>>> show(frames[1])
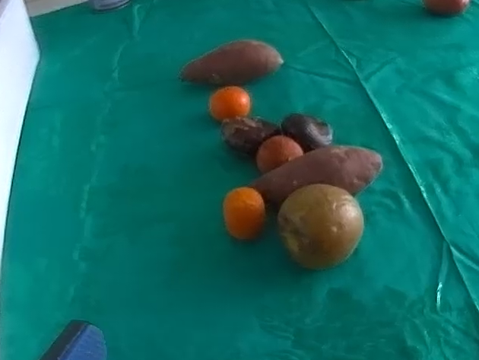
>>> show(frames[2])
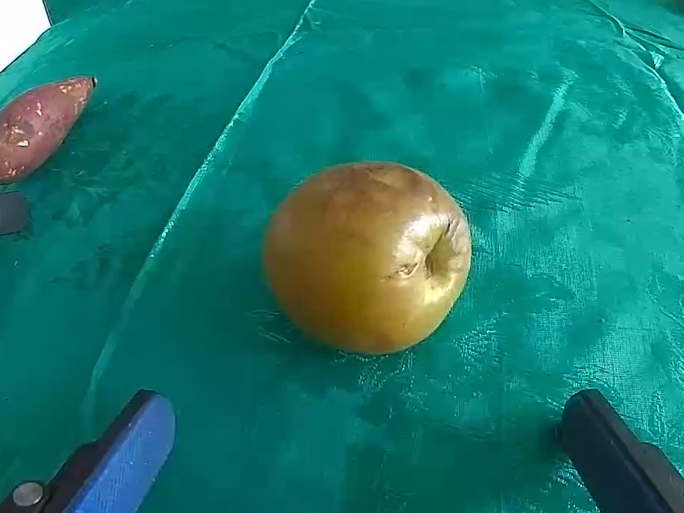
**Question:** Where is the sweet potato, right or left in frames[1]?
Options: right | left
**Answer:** right

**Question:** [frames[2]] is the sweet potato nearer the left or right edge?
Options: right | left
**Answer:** left

